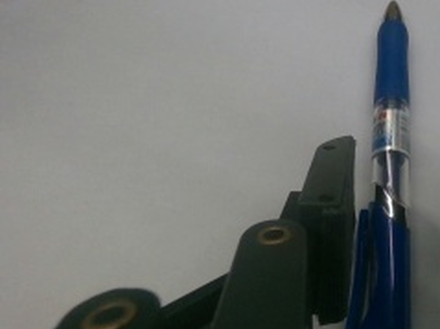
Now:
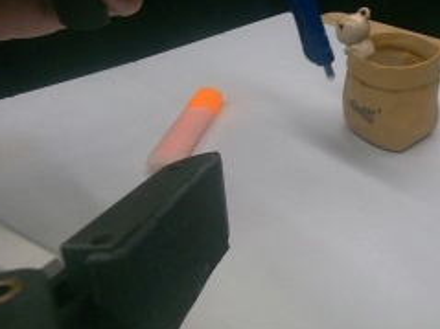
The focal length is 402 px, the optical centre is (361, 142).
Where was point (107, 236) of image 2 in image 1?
on the gripper
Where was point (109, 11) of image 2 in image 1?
out of view
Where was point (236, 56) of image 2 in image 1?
out of view
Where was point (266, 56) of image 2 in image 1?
out of view
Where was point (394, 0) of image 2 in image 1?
out of view
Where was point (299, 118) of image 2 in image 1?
out of view
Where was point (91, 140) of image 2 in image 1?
out of view
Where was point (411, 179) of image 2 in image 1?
out of view
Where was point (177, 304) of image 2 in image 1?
on the gripper
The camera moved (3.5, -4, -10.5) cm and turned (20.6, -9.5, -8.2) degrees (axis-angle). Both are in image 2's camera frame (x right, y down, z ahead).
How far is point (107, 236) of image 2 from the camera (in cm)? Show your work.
Match in image 1: it moves with the camera, so can't triangulate
Estimated depth ≈ 5.9 cm
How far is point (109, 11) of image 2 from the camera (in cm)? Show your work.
Match in image 1: out of view, so can't triangulate
Estimated depth ≈ 22.1 cm
